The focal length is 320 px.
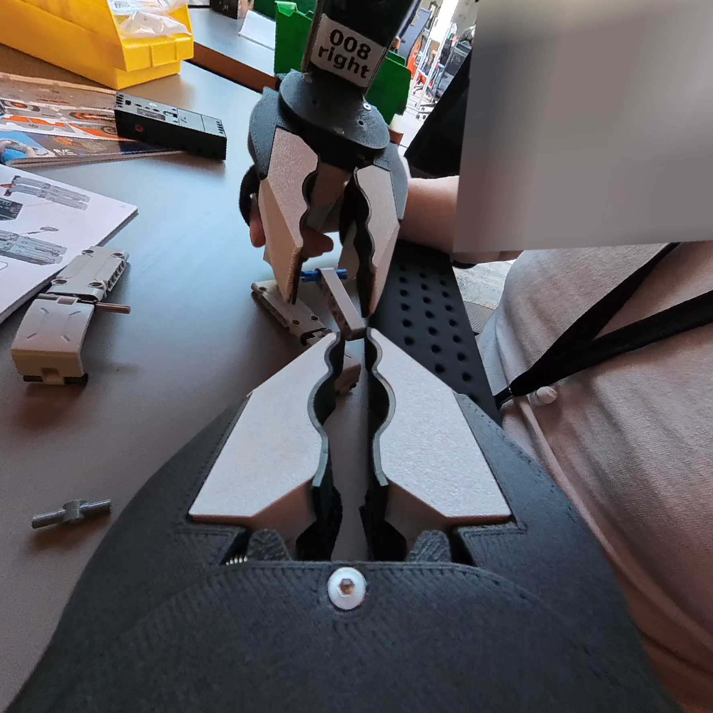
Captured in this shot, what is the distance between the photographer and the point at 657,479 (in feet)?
0.529

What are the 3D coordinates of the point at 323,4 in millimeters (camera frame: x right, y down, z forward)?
(-17, -184, 173)

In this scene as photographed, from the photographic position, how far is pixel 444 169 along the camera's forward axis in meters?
1.016

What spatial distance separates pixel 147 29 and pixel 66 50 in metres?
0.097

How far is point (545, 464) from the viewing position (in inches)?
8.52

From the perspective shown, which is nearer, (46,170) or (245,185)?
(245,185)

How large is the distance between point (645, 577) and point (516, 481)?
0.188 meters

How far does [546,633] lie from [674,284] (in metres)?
0.228

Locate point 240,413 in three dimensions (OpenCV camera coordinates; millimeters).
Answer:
(-32, 16, 89)

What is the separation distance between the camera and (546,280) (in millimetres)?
258

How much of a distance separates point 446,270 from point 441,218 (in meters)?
0.055

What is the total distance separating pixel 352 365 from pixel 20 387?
0.560 feet

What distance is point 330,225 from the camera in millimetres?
257

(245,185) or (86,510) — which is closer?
(86,510)

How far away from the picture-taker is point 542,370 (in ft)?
0.751

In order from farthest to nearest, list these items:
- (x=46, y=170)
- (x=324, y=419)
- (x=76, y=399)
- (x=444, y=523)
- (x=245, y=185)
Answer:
(x=46, y=170), (x=245, y=185), (x=76, y=399), (x=324, y=419), (x=444, y=523)

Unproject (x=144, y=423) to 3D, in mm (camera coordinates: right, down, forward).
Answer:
(-110, 35, 168)

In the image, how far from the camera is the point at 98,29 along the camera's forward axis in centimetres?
37.3

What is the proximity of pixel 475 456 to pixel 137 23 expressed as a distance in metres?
0.602

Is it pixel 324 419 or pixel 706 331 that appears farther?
pixel 706 331

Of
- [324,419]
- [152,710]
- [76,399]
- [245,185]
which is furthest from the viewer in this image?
[245,185]

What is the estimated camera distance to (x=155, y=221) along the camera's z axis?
0.910 ft

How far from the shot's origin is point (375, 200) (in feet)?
0.626
